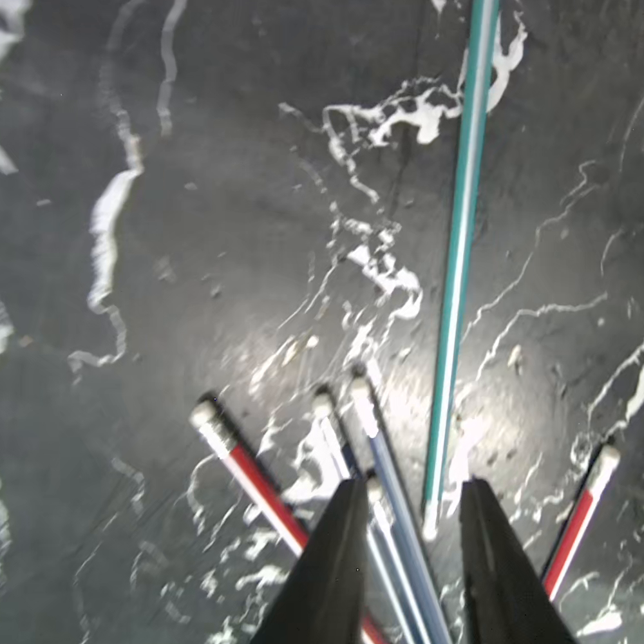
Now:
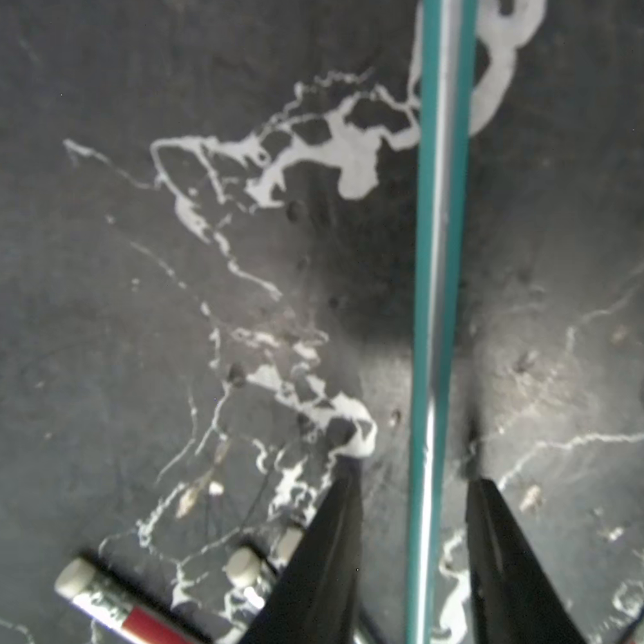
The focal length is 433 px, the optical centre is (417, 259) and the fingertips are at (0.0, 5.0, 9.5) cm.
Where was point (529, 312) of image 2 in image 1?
[514, 216]
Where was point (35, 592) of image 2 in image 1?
[161, 436]
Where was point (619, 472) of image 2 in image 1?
[569, 336]
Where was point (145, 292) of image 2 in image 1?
[301, 193]
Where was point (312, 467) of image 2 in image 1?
[377, 325]
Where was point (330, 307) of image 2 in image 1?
[405, 208]
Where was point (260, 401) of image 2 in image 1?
[353, 272]
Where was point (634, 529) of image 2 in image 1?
[581, 385]
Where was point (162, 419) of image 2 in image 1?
[290, 285]
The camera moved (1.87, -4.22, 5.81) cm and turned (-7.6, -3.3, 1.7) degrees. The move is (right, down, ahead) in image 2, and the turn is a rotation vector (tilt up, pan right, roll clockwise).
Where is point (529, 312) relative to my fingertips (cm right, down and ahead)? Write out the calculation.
Match in image 1: (514, 216)
Lens distortion: small
Corrected for the turn = (514, 216) rotated by (7.6, 3.3, -1.7) degrees = (541, 152)
Shift in y = 152 - 312 = -160 px
Pixels from centre = 152 - 259 = -107 px
Depth = (focal length * move down - pixels from centre * move ahead) / shift = (433 * (-4.22) - (-107) * 5.81) / (-160) = (-1827.26 - (-621.67)) / (-160) = -1205.59 / (-160) = 7.5 cm
Right of the camera = (x - centre x) * depth / focal length = (529 - 417) * 7.5 / 433 = 1.9 cm
Down from the camera = (y - centre y) * depth / focal length = (312 - 259) * 7.5 / 433 = 0.9 cm
From the fingertips = (right, down, depth) - fingertips = (1.9, 0.9, 7.5) - (0.0, 5.0, 9.5) = (1.9, -4.1, -2.0) cm
Between the fingers? no
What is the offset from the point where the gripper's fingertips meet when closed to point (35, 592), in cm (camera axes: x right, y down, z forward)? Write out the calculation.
Match in image 1: (161, 436)
Lens distortion: small
Corrected for the turn = (161, 436) rotated by (7.6, 3.3, -1.7) degrees = (208, 374)
Shift in y = 374 - 592 = -218 px
Pixels from centre = 374 - 259 = 115 px
Depth = (focal length * move down - pixels from centre * move ahead) / shift = (433 * (-4.22) - 115 * 5.81) / (-218) = (-1827.26 - 668.15) / (-218) = -2495.41 / (-218) = 11.4 cm
Right of the camera ≈ -10.1 cm
Down from the camera ≈ 8.2 cm
From the fingertips = (right, down, depth) - fingertips = (-10.1, 8.2, 11.4) - (0.0, 5.0, 9.5) = (-10.1, 3.2, 1.9) cm
Between the fingers? no
